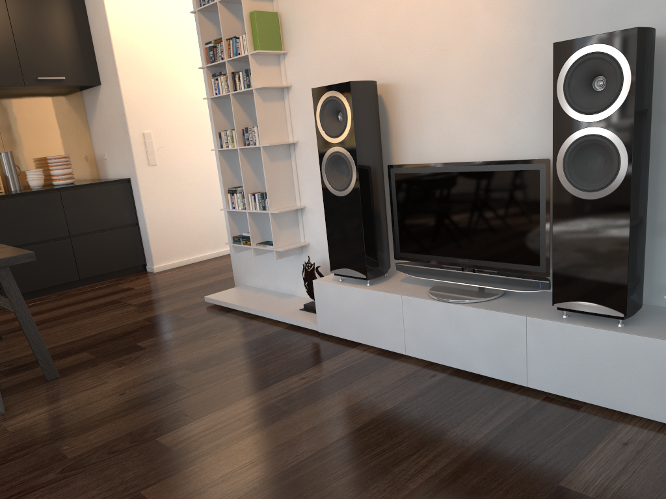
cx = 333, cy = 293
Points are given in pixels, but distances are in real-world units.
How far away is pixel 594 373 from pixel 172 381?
1912mm

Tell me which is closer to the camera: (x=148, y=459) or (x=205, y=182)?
(x=148, y=459)

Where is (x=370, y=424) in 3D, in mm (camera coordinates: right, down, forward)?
(146, 516, 2246)

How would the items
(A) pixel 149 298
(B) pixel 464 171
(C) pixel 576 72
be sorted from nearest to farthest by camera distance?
(C) pixel 576 72
(B) pixel 464 171
(A) pixel 149 298

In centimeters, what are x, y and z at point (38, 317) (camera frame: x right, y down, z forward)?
(-220, 18, 429)

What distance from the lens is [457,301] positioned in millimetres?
2539

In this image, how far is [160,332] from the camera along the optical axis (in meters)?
3.64

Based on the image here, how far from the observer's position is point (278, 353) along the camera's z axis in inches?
121

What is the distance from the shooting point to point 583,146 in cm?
201

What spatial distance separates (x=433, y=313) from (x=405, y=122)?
999mm

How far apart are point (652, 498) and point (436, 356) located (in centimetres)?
115

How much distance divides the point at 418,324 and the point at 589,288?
83 cm

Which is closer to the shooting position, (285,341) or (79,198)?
(285,341)

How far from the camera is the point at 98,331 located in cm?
381

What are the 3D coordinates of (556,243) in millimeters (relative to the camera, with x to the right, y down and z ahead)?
(836, -183, 2152)

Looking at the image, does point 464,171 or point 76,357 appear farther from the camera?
point 76,357

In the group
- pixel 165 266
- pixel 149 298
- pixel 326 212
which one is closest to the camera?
pixel 326 212

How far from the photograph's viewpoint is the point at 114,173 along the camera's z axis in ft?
18.2

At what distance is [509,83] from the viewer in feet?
8.08

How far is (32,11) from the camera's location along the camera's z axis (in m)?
4.79

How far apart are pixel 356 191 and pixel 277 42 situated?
1178mm

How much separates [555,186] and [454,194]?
55 cm

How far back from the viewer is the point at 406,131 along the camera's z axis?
2.92 m
